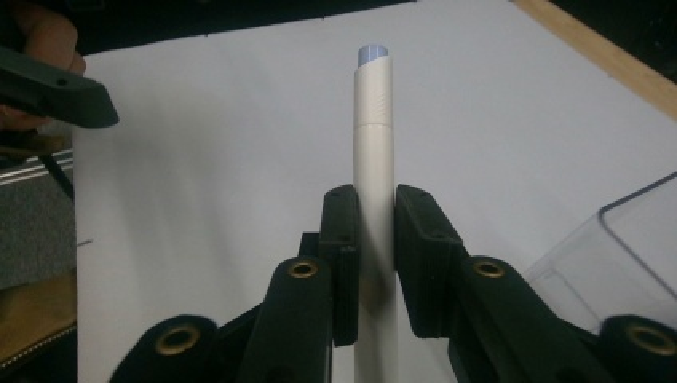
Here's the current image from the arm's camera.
the pen located at (372,160) vs the point at (495,80) farther ... point at (495,80)
the point at (77,104) vs the point at (422,230) farther ... point at (77,104)
the point at (261,208) vs the point at (366,206) farther ... point at (261,208)
depth at the point at (168,208) (cm) ... 23.4
estimated 3D distance, the point at (261,208) to the pen located at (372,160) (cm) ... 16.5
Euclidean the point at (526,197)–the point at (366,206) (cm) ... 22.5
est. distance the point at (495,80) to the point at (168,208) (cm) ... 32.4
